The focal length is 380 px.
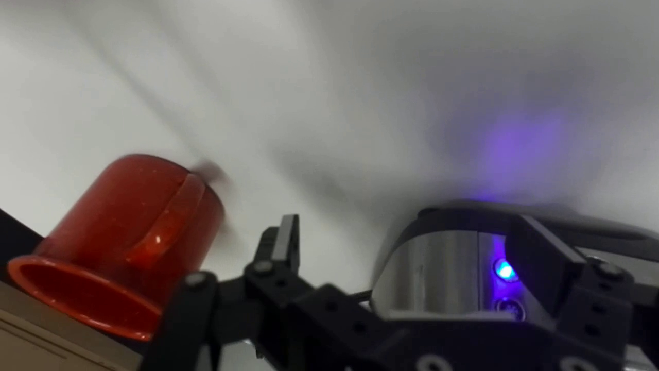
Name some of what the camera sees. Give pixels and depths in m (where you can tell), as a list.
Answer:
- dark button (510, 308)
- red mug (123, 206): 0.197 m
- lit blue button (504, 269): 0.149 m

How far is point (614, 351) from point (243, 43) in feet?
0.50

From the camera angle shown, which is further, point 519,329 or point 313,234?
point 313,234

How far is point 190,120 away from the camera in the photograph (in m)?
0.20

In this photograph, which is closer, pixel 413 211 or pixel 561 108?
pixel 561 108

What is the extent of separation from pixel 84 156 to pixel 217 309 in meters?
0.20

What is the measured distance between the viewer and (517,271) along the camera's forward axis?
15.1cm

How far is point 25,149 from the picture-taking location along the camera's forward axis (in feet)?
0.83

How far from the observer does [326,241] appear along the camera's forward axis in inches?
9.89

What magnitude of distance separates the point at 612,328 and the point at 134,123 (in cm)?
22.1

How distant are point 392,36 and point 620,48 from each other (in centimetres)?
7.4

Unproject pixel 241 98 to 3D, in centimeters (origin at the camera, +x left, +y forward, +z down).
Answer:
(4.1, 17.6, -4.1)

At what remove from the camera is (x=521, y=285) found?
5.66 inches

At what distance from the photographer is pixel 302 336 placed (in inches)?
3.76

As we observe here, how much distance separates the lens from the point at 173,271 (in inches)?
7.71

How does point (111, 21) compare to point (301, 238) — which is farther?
point (301, 238)

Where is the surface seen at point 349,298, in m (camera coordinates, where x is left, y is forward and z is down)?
(-0.005, 0.095, 0.028)

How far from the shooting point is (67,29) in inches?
6.70
